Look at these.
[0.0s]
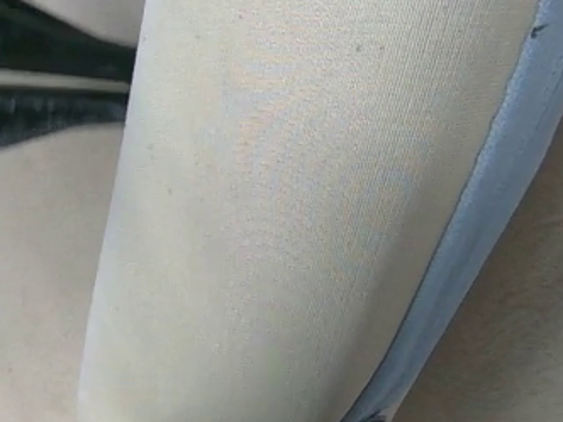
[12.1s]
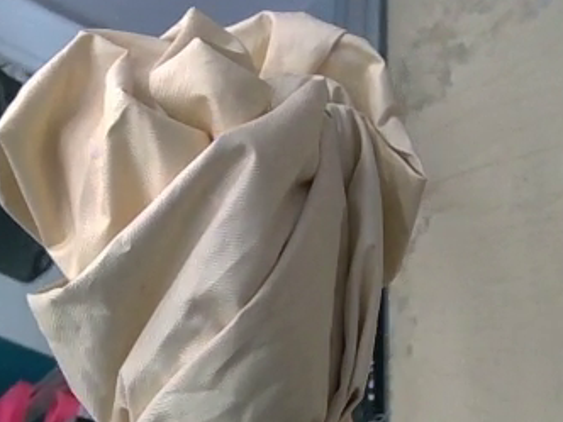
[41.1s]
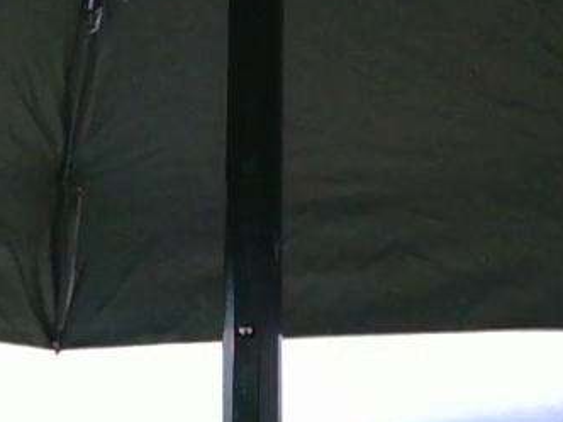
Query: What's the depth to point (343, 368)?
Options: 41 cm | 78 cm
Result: 78 cm
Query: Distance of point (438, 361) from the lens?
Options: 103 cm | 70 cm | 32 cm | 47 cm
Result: 70 cm
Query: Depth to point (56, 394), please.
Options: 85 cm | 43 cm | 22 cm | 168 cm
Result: 85 cm
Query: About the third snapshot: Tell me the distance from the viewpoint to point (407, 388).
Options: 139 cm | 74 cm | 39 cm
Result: 74 cm
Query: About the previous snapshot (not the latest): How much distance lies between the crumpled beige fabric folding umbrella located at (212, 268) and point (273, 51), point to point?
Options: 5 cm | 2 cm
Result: 5 cm
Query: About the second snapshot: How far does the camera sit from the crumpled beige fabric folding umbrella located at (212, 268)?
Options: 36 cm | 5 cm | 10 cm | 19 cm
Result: 10 cm
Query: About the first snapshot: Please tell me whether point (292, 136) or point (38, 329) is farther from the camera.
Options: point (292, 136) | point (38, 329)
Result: point (38, 329)
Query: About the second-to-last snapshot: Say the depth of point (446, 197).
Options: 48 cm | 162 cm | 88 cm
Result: 48 cm
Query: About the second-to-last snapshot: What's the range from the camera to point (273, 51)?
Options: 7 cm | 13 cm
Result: 13 cm
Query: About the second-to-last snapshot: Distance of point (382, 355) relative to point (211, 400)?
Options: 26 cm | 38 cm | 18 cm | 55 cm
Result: 38 cm
